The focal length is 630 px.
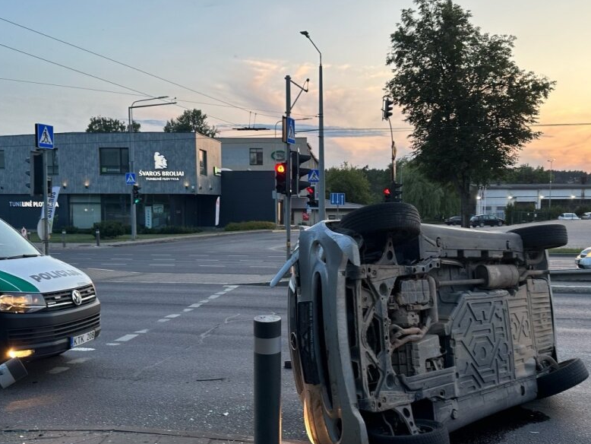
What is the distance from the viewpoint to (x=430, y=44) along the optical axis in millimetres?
24032

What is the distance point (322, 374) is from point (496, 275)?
1.75 m

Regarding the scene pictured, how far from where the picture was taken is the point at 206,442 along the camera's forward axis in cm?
447

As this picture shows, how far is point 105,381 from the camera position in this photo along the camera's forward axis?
21.9 ft

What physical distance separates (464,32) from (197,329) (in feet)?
60.5

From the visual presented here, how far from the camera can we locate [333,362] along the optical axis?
147 inches

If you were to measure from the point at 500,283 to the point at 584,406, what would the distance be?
1732 millimetres

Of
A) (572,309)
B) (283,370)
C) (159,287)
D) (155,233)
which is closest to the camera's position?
(283,370)

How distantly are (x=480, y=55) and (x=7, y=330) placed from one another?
21.6m

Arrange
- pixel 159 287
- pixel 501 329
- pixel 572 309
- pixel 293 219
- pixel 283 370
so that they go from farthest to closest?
pixel 293 219 → pixel 159 287 → pixel 572 309 → pixel 283 370 → pixel 501 329

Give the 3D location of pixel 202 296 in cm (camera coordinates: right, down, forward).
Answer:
(-207, 167, 1402)

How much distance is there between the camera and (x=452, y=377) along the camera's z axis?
4.24 m

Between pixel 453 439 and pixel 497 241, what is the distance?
5.24ft

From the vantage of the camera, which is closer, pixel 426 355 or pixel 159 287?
pixel 426 355

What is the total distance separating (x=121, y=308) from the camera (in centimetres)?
1211

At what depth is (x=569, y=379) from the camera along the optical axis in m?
5.22

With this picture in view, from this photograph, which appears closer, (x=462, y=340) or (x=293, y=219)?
(x=462, y=340)

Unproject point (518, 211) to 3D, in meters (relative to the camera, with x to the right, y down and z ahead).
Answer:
(26.77, -1.20, 75.55)

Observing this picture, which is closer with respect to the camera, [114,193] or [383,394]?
[383,394]

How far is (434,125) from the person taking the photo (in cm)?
2451

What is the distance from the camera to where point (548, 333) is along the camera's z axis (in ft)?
18.0

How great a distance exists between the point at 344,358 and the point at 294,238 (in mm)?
42944

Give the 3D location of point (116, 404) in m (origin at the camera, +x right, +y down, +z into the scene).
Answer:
(-1.67, 1.70, 5.84)
